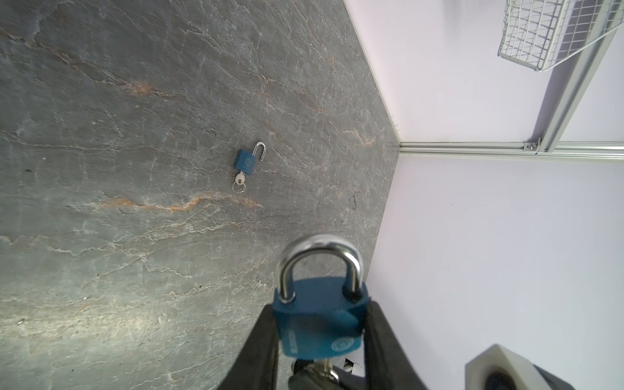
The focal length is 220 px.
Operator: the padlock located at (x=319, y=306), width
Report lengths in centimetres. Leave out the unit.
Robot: 4
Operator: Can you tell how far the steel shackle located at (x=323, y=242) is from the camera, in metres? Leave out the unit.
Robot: 0.07
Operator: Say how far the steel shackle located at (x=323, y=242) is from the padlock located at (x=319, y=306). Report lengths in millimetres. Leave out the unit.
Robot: 23
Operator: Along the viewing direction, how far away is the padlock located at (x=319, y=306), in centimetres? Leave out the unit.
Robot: 8
